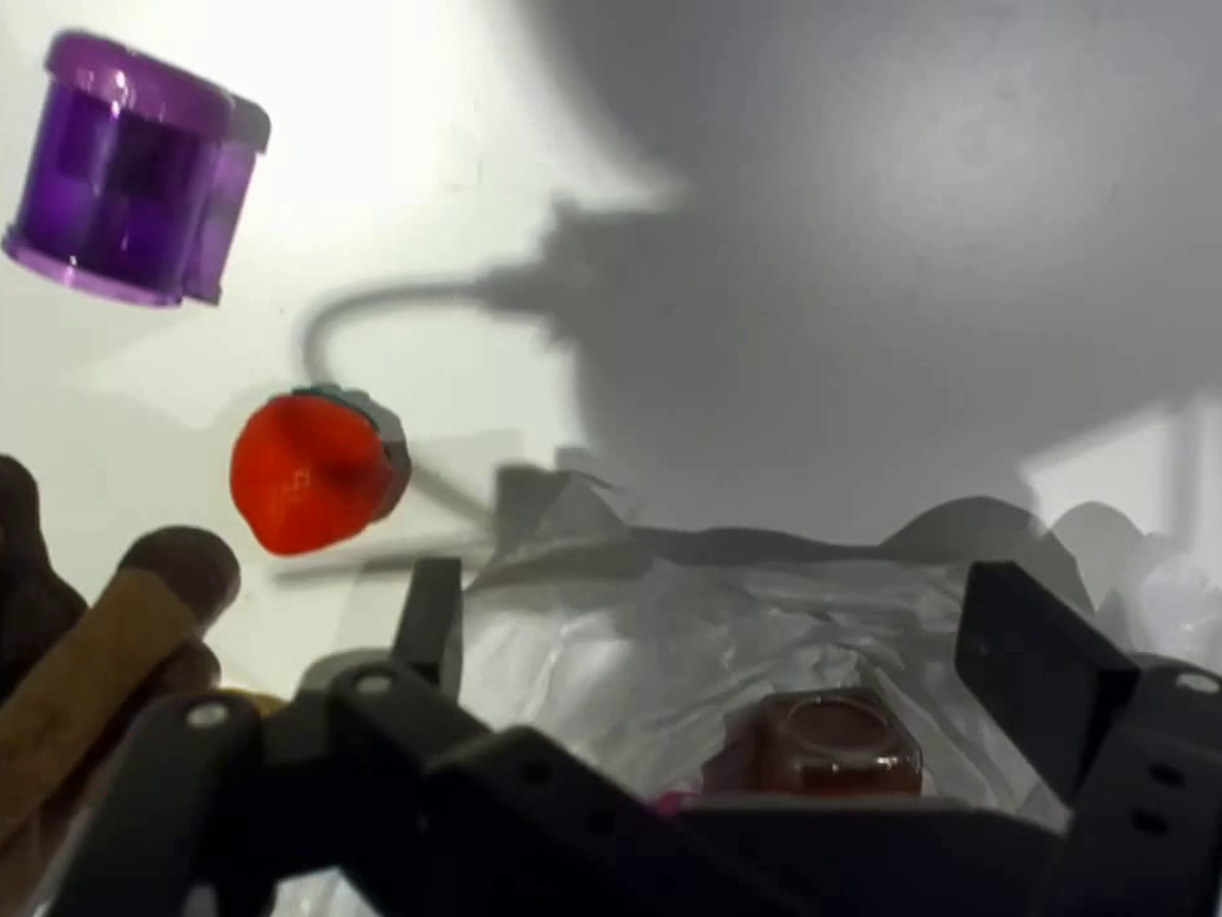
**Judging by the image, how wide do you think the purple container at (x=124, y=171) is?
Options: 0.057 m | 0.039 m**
0.057 m

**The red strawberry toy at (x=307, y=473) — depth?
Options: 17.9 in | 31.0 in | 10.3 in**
10.3 in

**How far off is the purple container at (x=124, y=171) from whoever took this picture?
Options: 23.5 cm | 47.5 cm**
23.5 cm

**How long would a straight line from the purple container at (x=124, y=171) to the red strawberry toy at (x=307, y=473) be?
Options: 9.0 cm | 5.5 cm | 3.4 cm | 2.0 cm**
9.0 cm

